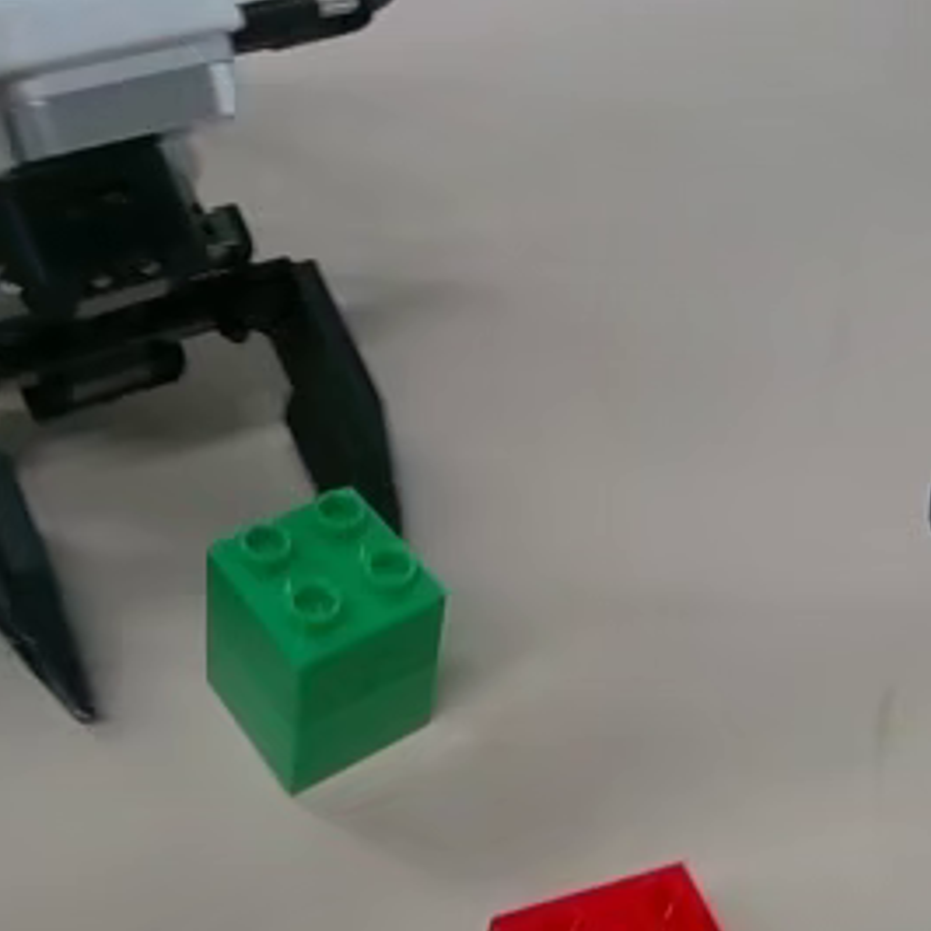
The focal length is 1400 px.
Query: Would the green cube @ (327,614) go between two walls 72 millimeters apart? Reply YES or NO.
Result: YES
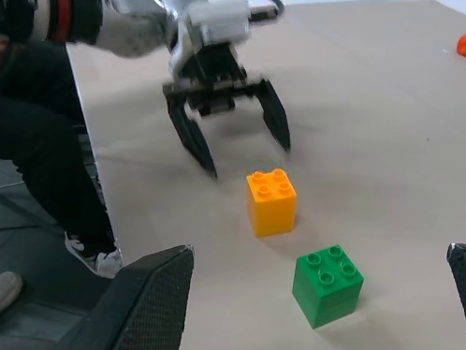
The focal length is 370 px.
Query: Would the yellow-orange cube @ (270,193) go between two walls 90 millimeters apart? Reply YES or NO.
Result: YES
